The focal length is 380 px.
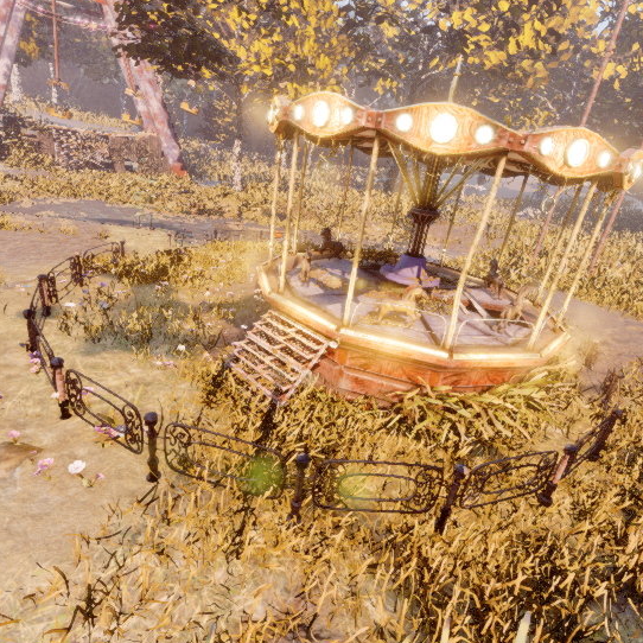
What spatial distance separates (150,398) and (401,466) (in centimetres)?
453

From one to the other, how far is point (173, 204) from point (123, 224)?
623 cm

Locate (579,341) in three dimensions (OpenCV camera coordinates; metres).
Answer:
(7.57, 0.57, 10.75)

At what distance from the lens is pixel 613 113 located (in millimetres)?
42972

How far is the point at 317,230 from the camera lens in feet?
87.1

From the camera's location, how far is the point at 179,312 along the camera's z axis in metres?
10.6

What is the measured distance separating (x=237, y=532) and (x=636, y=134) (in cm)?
5030

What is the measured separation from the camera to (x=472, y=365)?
6.68m

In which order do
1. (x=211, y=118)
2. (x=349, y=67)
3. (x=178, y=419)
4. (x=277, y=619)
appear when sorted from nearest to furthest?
(x=277, y=619), (x=178, y=419), (x=349, y=67), (x=211, y=118)

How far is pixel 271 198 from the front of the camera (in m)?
28.1

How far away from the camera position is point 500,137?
17.1 ft

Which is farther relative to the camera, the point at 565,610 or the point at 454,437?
the point at 454,437

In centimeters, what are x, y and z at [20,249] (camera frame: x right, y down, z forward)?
(-969, -232, 1279)

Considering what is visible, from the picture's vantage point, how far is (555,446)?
24.7 ft

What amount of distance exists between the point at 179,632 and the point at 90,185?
3096 cm

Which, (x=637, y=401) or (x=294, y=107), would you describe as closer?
(x=294, y=107)

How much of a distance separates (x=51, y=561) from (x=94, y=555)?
1.28 ft

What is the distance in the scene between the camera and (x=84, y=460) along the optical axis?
5.36 m

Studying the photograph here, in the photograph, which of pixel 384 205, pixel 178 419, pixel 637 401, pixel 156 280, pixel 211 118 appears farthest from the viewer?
pixel 211 118

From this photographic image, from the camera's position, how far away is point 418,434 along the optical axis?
24.2 feet

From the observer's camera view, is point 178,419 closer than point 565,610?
No

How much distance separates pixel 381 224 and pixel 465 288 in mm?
17461

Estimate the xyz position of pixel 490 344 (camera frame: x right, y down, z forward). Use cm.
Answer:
(348, 47, 762)
